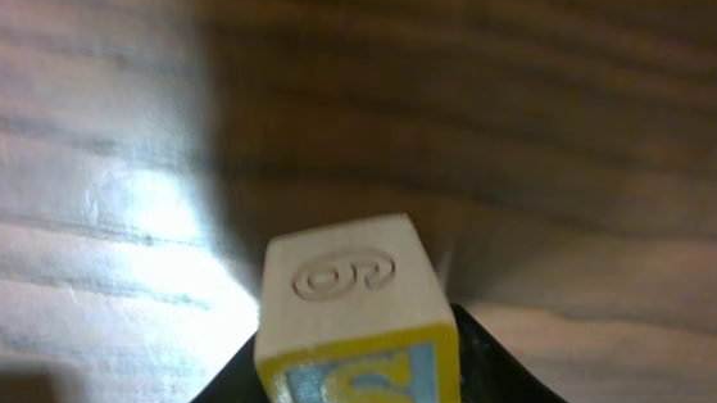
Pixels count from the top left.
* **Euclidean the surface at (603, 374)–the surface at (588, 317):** 2.5 centimeters
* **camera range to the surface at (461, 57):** 7.4 centimeters
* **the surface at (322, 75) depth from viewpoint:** 7.2 centimeters
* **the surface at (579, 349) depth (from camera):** 11.5 centimeters
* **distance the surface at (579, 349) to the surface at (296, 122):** 9.9 centimeters
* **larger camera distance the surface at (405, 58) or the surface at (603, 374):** the surface at (603, 374)
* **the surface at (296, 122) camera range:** 7.6 centimeters
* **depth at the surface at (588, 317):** 10.9 centimeters
